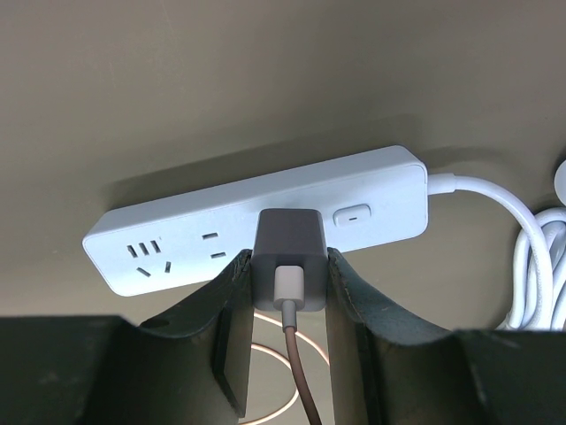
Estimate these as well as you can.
The camera sees point (77, 241) at a depth of 20.4 centimeters.
Between point (342, 386) and point (77, 241), the distance is 18.3 centimeters.
Relative to the camera, point (425, 302) sits at a depth of 24.4 centimeters.
Of point (104, 282) and point (137, 220), the shallower in depth is point (137, 220).
